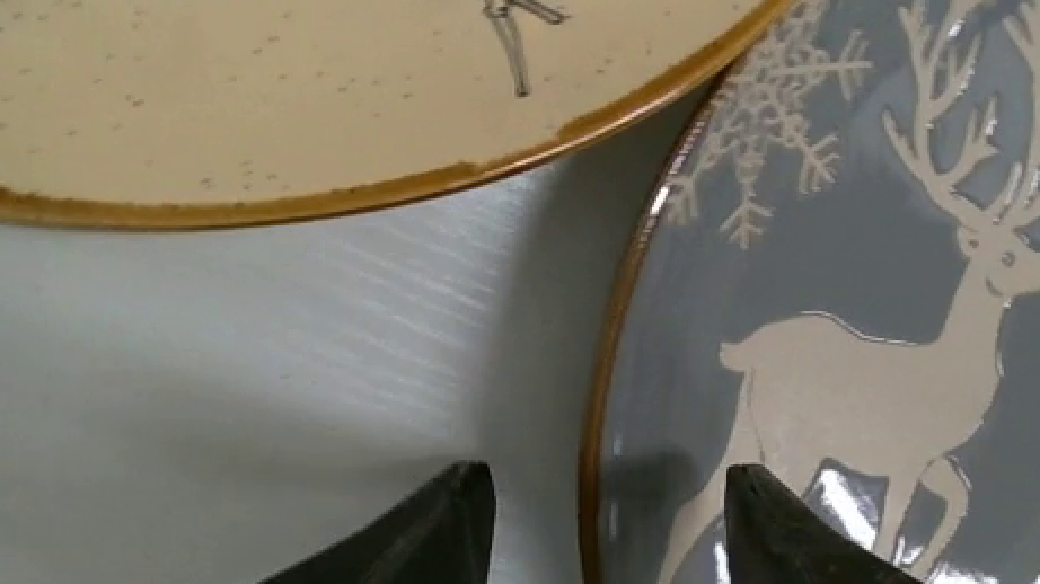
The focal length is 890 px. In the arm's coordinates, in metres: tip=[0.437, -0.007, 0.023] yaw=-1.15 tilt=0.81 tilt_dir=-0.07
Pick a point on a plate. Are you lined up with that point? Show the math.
Plate: pixel (984, 267)
Going straight down, the gripper lands at: (603, 478)
Gap right in the image ≈ 0.088 m
Gap up in the image ≈ 0.032 m
Image right, in the arm's axes = (cos(yaw), sin(yaw)) = (cos(-1.15), sin(-1.15)) = (0.408, -0.913)
Image up, in the arm's axes = (-sin(yaw), cos(yaw)) = (0.913, 0.408)
Move = gap right × image right + gap up × image up = 0.088 × (0.408, -0.913) + 0.032 × (0.913, 0.408) = (0.065, -0.067) m
Target = tip + move = (0.437, -0.007) + (0.065, -0.067) = (0.502, -0.074) m
Distance to move = √(0.065² + (-0.067)²) = 0.093 m
Lined up (within 0.02 m)? 0.093 ≥ 0.02, so no
